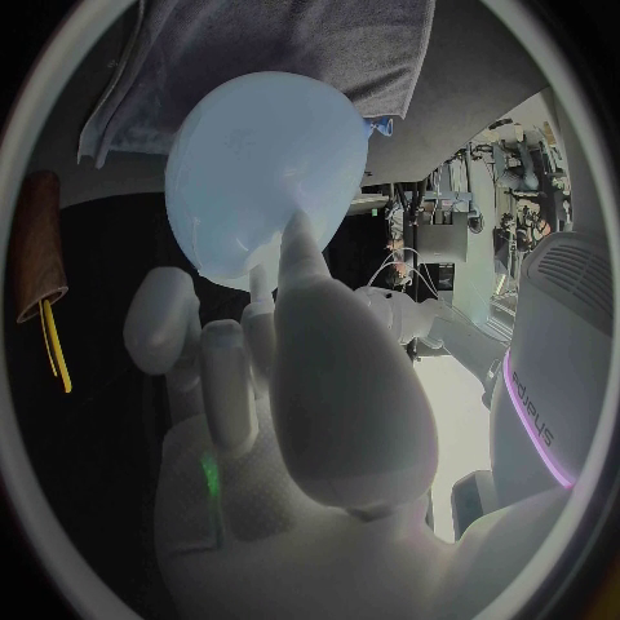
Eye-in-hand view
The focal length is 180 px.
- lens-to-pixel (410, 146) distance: 268 mm
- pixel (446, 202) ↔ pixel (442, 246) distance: 286 mm
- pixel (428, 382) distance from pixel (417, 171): 2177 mm
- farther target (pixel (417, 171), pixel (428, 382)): pixel (428, 382)
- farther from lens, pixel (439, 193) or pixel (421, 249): pixel (421, 249)
